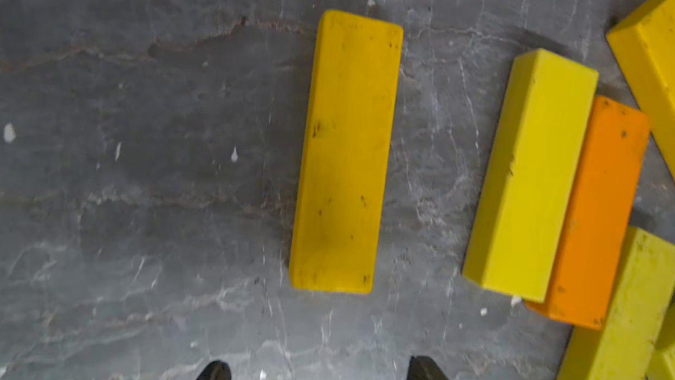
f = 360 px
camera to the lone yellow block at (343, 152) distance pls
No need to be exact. approx. 5 in
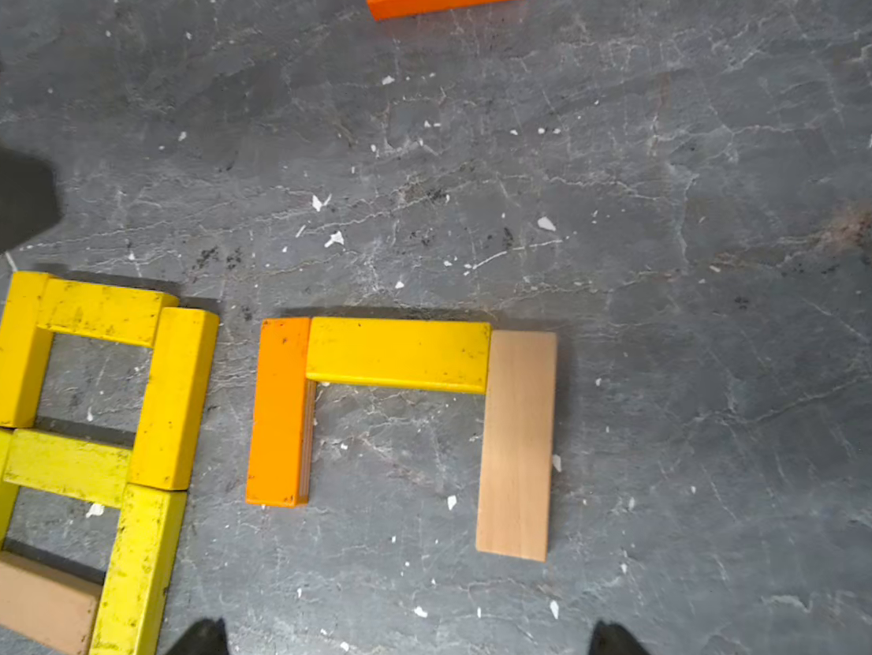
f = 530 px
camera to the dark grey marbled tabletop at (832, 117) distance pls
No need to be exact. approx. 9 in
